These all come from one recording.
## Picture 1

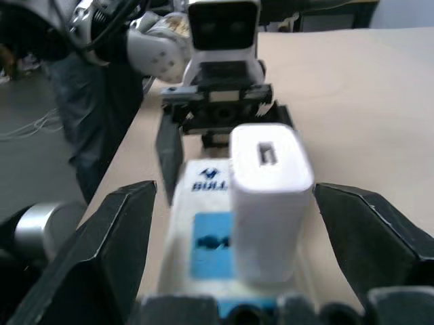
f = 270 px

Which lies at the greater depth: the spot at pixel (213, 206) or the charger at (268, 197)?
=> The spot at pixel (213, 206).
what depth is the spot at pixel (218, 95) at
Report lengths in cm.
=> Approximately 17.0 centimetres.
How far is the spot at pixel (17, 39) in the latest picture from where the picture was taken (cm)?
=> Approximately 26.8 centimetres.
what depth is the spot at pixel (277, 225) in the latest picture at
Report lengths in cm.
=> Approximately 8.4 centimetres.
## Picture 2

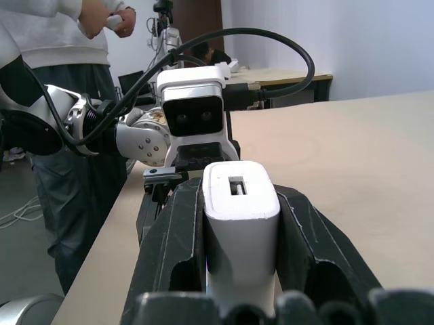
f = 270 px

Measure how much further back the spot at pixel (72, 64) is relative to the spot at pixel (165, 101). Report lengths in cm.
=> Approximately 65.4 centimetres.
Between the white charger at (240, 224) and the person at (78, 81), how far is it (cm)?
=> Approximately 91.9 centimetres.
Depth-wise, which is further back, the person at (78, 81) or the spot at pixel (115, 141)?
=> The person at (78, 81).
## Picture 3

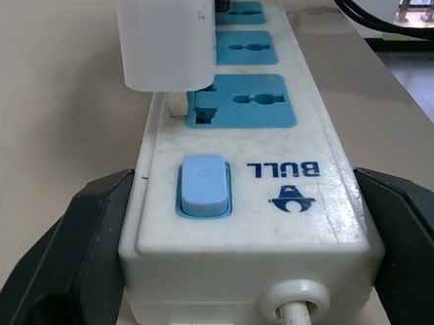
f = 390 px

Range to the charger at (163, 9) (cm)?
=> Approximately 8.0 centimetres.
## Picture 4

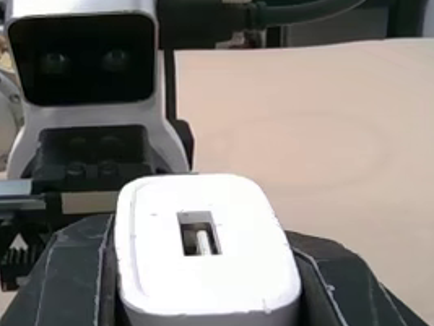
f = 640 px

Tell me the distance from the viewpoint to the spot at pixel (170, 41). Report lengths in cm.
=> Approximately 19.9 centimetres.
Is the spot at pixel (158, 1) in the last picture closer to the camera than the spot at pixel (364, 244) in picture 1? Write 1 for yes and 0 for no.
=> 0
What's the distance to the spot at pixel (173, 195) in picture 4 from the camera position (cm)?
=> Approximately 9.4 centimetres.
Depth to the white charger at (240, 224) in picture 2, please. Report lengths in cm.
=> Approximately 7.1 centimetres.
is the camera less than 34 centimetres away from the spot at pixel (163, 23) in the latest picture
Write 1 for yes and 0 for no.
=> 1
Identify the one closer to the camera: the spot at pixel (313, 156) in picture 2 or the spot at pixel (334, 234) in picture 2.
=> The spot at pixel (334, 234) in picture 2.
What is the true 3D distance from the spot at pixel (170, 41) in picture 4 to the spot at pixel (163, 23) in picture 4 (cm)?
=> Approximately 0.7 centimetres.
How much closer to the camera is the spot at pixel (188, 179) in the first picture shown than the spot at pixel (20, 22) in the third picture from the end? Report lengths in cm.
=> 58.5 centimetres.
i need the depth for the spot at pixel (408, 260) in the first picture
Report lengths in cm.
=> Approximately 5.9 centimetres.
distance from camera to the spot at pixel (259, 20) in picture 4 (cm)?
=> Approximately 20.5 centimetres.
